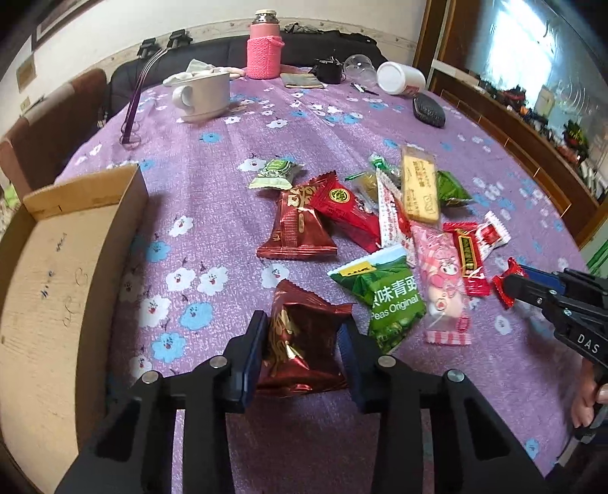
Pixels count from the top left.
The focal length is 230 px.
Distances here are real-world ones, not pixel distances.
Straight-line distance, the point at (149, 327) to the point at (451, 143): 0.46 metres.
Given the dark red foil snack packet at (300, 342) and the point at (220, 171), the farther one from the lens is the point at (220, 171).
In this image, the depth of the point at (181, 327) is roughly 0.12 metres.
The range from the camera to the point at (314, 274) is 0.15 metres.
The depth of the point at (451, 143) is 0.31 metres.
In this image, the depth of the point at (149, 327) is roughly 0.12 metres.
